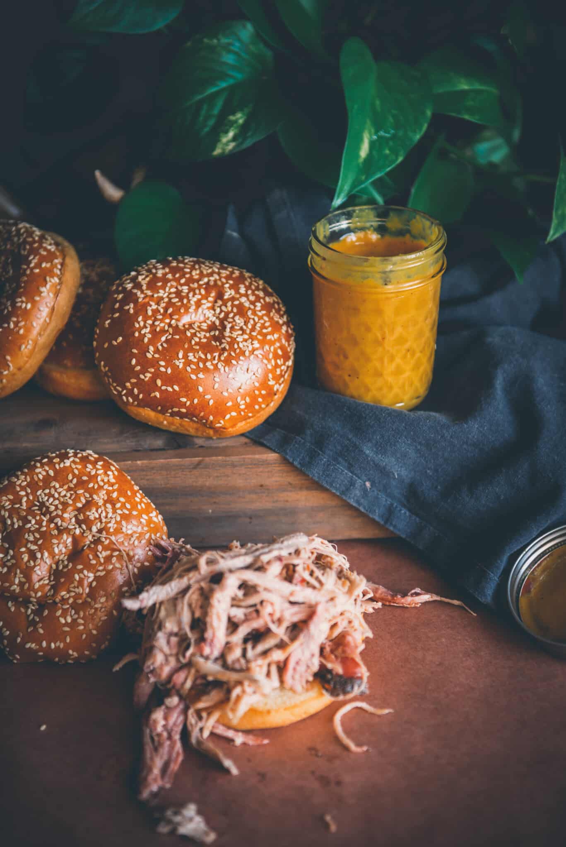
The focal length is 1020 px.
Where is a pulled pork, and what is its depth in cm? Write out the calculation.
Pixel: (244, 640)
Opposite edges: (140, 708), (351, 571)
Size in the image = √((351 − 140)² + (708 − 571)²) = 252 px
True size ≈ 10.6 cm
Depth = focal length × true size / size in the image = 1020 × 10.6 / 252 = 42.9 cm
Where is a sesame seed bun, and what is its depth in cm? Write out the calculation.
Pixel: (194, 347)
Opposite edges: (99, 319), (289, 376)
Size in the image = √((289 − 99)² + (376 − 319)²) = 198 px
True size ≈ 9.8 cm
Depth = focal length × true size / size in the image = 1020 × 9.8 / 198 = 50.5 cm
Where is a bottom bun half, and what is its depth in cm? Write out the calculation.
Pixel: (281, 708)
Opposite edges: (219, 722), (328, 695)
Size in the image = √((328 − 219)² + (722 − 695)²) = 112 px
True size ≈ 4.7 cm
Depth = focal length × true size / size in the image = 1020 × 4.7 / 112 = 42.8 cm
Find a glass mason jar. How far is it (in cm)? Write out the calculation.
Pixel: (376, 302)
Opposite edges: (376, 206), (376, 402)
Size in the image = 402 − 206 = 196 px
True size ≈ 10.1 cm
Depth = focal length × true size / size in the image = 1020 × 10.1 / 196 = 52.6 cm
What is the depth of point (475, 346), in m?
0.573
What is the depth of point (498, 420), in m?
0.526
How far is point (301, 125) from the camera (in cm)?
53.9
